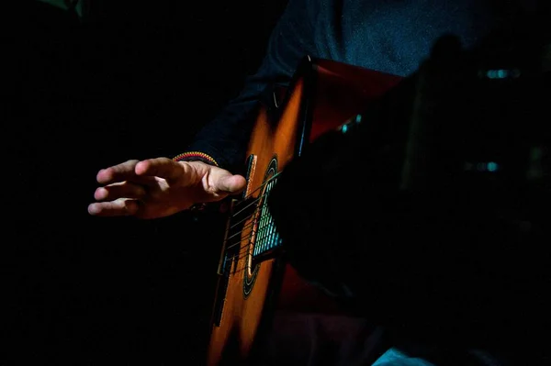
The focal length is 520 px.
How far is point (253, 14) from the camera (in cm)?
80.1
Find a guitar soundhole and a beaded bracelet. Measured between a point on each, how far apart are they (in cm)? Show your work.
Guitar soundhole: pixel (262, 230), depth ≈ 44.0 cm
Beaded bracelet: pixel (196, 158), depth ≈ 57.9 cm
Difference across the image ≈ 10.1 cm
Depth difference = 57.9 - 44.0 = 13.9 cm
Distance = √(difference across the image² + depth difference²) = √(10.1² + 13.9²) = 17.2 cm
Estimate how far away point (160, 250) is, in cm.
72.8
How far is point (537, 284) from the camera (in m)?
0.26
